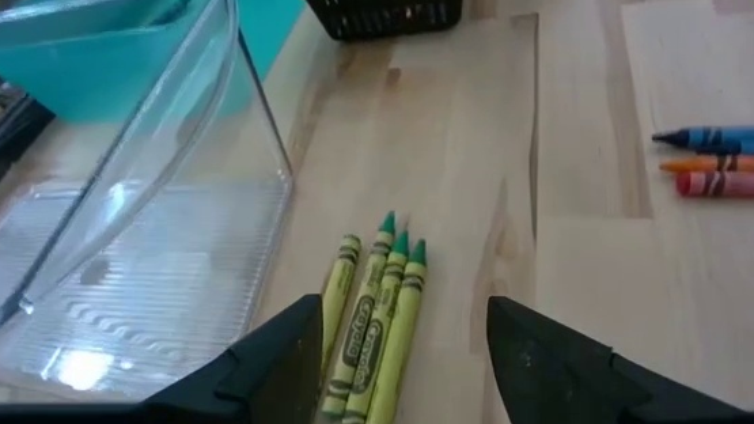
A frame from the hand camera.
State whether the orange crayon at 705,163 appears to the left or right of the gripper in the photo.

right

Please indicate whether the longer blue crayon at 693,137 is to the left or right of the robot's gripper in the image.

right

If the gripper's fingertips can travel only 20 centimetres, is the red crayon at 730,185 out of reach? Reply YES or NO.

NO

Assess: does a 10 centimetres forward motion of the gripper leave the fingertips short of the orange crayon at 705,163? Reply YES or NO.

NO

Moving the gripper 6 centimetres ahead, are its fingertips carried past the longer blue crayon at 693,137? Reply YES or NO.

NO

